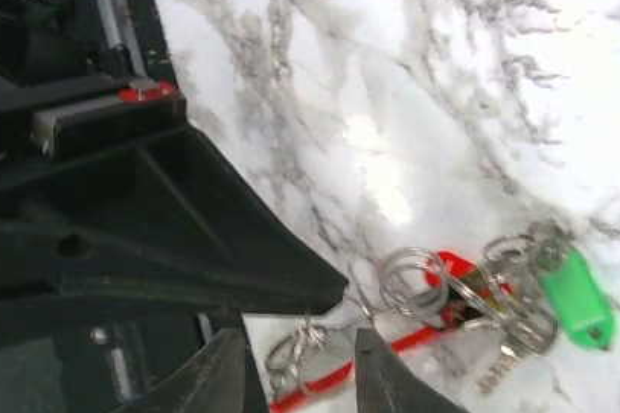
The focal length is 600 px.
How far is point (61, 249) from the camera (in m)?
0.164
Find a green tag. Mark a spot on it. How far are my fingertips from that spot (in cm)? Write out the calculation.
Where the fingertips would meet: at (297, 341), depth ≈ 14.9 cm
Green tag: at (581, 305), depth ≈ 26.9 cm
Forward = object depth − fingertip depth = 26.9 − 14.9 = 12.0 cm
Right of the fingertips ≈ 12.3 cm
Down from the fingertips ≈ 0.0 cm
Total distance = √(forward² + right² + down²) = √(12.0² + 12.3² + 0.0²) = 17.2 cm
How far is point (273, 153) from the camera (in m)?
0.364
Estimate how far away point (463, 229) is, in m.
0.307
